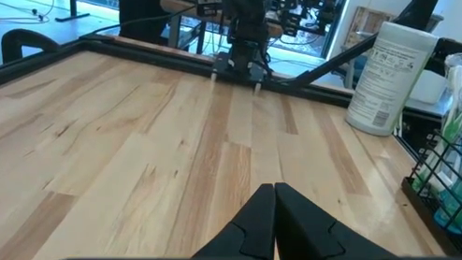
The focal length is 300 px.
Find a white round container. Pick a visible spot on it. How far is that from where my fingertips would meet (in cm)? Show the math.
Where the fingertips would meet: pixel (276, 194), depth ≈ 11.0 cm
White round container: pixel (403, 45), depth ≈ 55.5 cm
Forward = object depth - fingertip depth = 55.5 - 11.0 = 44.5 cm
Right of the fingertips ≈ 27.5 cm
Down from the fingertips ≈ -19.6 cm
Total distance = √(forward² + right² + down²) = √(44.5² + 27.5² + (-19.6)²) = 55.9 cm
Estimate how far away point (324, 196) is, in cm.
40.3
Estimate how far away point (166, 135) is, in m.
0.45
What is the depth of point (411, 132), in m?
0.79
